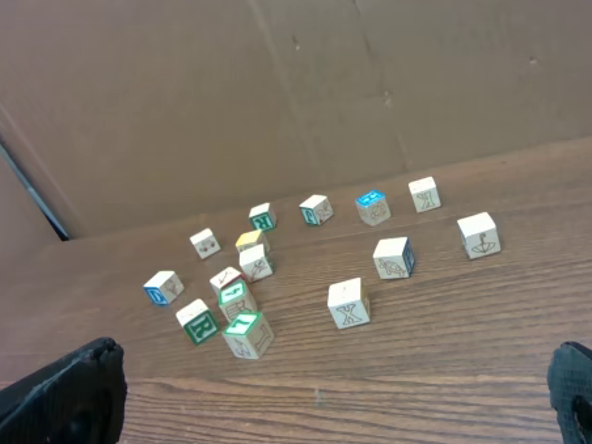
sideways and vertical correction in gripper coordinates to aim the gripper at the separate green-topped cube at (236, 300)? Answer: Move the gripper 11.4 centimeters left and 19.4 centimeters down.
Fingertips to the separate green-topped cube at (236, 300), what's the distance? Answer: Around 36.0 centimeters, I'd say.
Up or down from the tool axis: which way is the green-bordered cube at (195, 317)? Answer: To aim directly at the green-bordered cube at (195, 317), the end effector must shift, in its own frame, down.
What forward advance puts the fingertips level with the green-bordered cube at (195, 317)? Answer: Roughly 26.8 centimeters.
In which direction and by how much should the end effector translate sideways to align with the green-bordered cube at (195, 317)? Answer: It comes to 15.4 centimeters left.
